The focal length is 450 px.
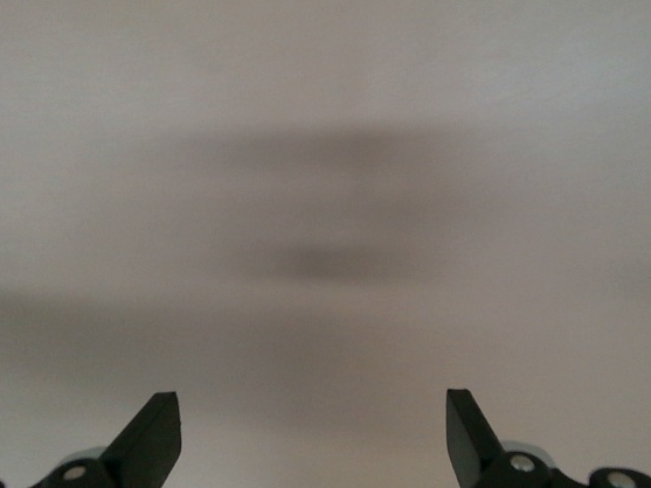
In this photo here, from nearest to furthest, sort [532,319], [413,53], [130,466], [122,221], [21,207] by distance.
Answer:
[130,466], [413,53], [532,319], [122,221], [21,207]

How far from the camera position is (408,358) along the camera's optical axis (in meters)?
0.397

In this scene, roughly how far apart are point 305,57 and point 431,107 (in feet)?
0.347

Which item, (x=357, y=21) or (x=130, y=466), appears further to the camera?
(x=357, y=21)

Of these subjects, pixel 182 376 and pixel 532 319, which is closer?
pixel 532 319

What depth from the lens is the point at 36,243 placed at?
1.583 ft

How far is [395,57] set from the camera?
1.085 ft

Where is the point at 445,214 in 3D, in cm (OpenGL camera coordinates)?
(9.5, 2.4, -35.3)

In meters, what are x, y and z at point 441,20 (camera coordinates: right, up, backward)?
(0.083, 0.160, -0.315)

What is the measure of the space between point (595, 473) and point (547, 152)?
26.9 centimetres

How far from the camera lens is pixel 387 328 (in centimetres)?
39.5

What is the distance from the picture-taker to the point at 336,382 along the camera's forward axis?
425mm

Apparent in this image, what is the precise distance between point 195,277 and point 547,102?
1.098 feet

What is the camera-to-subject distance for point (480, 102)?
0.323 m

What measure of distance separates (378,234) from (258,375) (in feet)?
0.623

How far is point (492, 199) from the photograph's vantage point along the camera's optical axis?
33.9 centimetres

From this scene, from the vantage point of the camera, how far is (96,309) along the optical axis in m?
0.485

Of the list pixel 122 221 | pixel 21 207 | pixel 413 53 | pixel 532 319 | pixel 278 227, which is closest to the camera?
pixel 413 53

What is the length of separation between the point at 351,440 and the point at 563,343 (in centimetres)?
21.6

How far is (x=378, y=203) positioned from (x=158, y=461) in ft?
0.876

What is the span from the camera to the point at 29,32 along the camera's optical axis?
41.5 centimetres

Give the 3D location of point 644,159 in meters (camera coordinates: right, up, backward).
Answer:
(0.222, 0.059, -0.302)

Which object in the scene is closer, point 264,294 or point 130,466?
point 130,466
